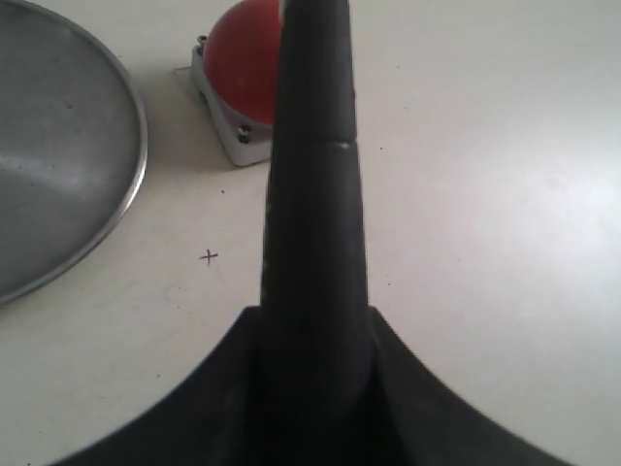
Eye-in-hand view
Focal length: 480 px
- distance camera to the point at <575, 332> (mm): 314
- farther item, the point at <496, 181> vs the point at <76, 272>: point at <496, 181>
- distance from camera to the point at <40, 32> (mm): 291
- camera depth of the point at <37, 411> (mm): 215
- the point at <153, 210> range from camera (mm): 271
